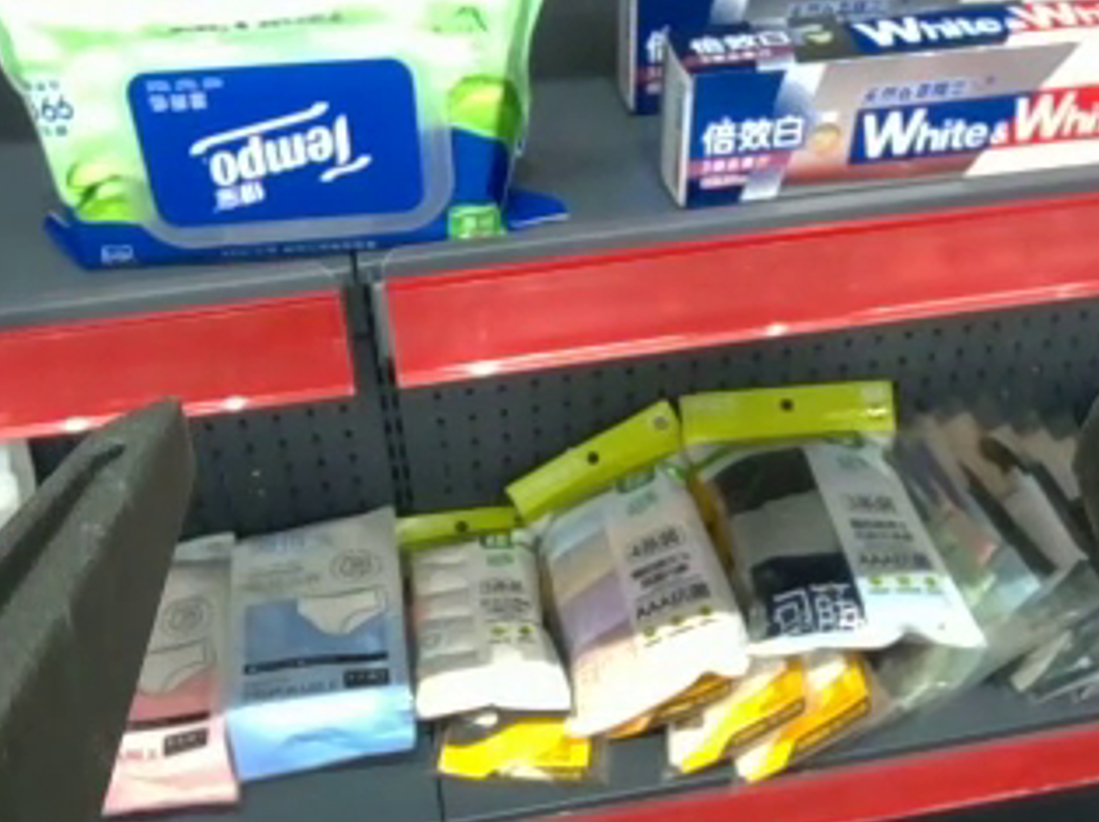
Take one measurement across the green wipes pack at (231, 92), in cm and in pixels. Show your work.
True span ~ 17.1 cm
Endpoints: (26, 101), (526, 81)
Apparent span = sqrt((526 - 26)**2 + (101 - 81)**2) = 500 px
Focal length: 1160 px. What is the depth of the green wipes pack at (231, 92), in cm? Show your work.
Distance = focal length * true span / apparent span = 1160 * 17.1 / 500 = 39.7 cm
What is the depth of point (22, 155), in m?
0.512
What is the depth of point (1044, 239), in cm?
45.6
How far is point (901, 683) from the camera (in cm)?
71.3
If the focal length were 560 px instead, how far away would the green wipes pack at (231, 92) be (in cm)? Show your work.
Distance = focal length * true span / apparent span = 560 * 17.1 / 500 = 19.2 cm
